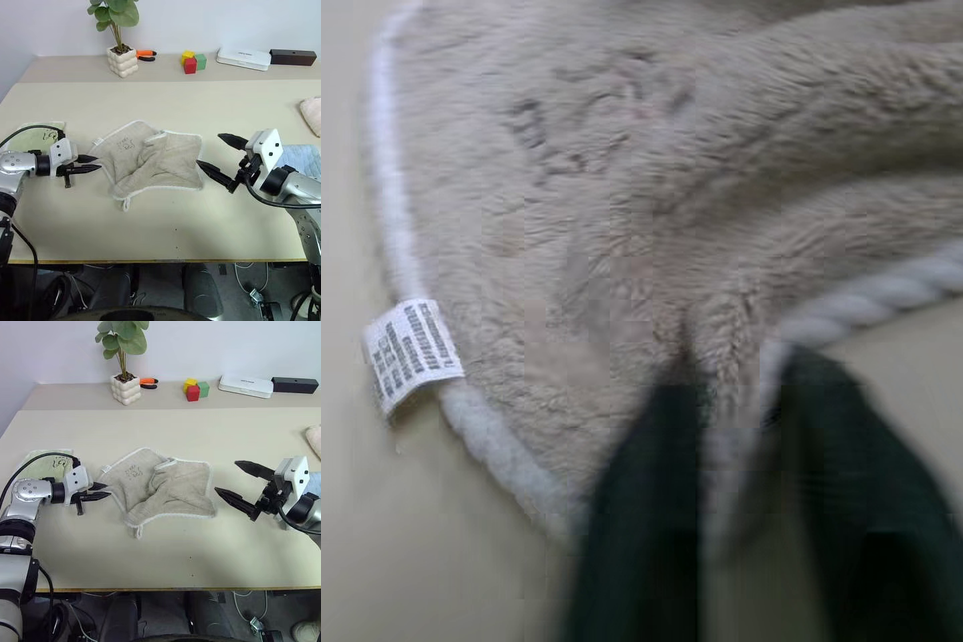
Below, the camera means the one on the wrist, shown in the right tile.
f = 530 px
Can I get the width of the white tag near 414,354, in cm?
1.6 cm
